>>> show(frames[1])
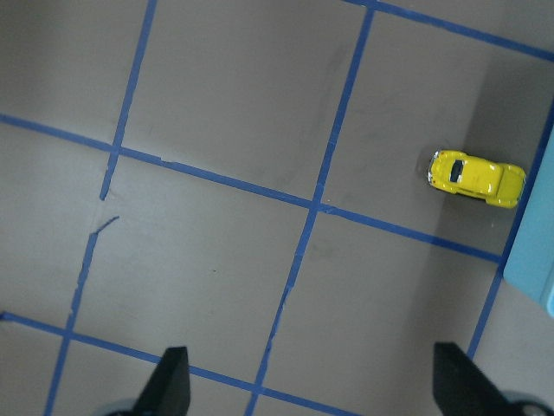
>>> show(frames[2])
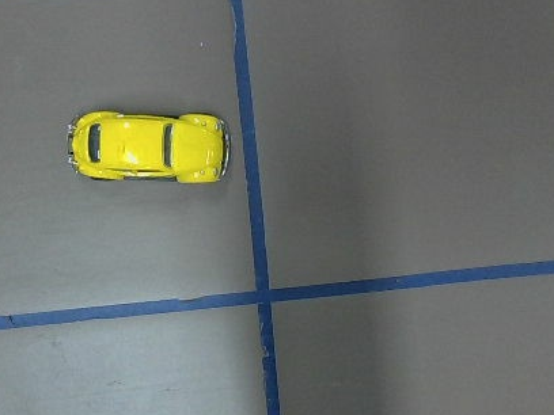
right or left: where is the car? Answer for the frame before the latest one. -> Right.
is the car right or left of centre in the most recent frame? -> Left.
